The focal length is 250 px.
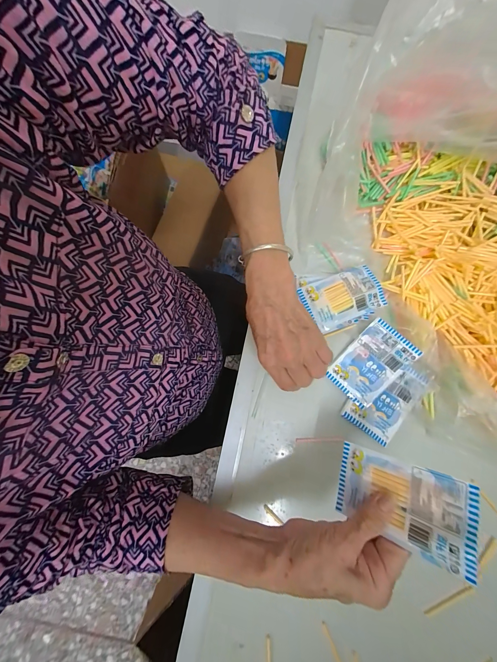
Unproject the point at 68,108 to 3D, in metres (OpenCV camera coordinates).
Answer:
(-0.111, -0.137, 0.153)

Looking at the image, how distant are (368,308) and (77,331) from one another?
1.070 ft

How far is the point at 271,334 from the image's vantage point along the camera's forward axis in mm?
259

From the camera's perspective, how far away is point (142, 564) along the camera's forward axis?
0.797 ft

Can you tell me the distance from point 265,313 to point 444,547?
0.757 ft

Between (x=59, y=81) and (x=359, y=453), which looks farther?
(x=359, y=453)

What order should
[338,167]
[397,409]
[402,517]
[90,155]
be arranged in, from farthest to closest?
[397,409], [338,167], [402,517], [90,155]

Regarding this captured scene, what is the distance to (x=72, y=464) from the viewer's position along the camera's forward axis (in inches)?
8.48

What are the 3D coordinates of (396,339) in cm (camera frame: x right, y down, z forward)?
(19.2, 1.1, 32.4)

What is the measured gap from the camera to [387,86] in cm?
33.6

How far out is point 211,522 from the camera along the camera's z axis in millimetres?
258

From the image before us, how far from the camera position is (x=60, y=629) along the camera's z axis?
82.1 cm

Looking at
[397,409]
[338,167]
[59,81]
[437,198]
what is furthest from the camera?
[437,198]

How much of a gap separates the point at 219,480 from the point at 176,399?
0.382 feet

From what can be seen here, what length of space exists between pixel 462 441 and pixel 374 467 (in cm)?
15.1

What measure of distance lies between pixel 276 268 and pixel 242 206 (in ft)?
0.233

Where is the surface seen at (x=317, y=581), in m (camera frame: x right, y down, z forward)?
(0.053, 0.195, 0.195)

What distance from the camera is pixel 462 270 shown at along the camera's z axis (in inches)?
13.13

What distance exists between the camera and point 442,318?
0.335 metres

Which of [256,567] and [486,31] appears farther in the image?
[486,31]

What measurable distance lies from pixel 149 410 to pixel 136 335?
83mm

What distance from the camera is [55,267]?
166 millimetres
